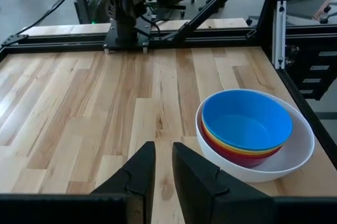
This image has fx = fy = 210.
From this vantage point, how far off is the larger white bowl seen at (299, 152) (cm)? 28.7
How far is the blue bowl seen at (247, 121) from me, looking through this camera (cm)? 35.0
Find the left/right offset of the blue bowl seen at (247, 121) relative to the tips of the gripper. Answer in cm. Positive means left. -16.0
Left of the end effector or right of it, where's the larger white bowl seen at (299, 152)? right
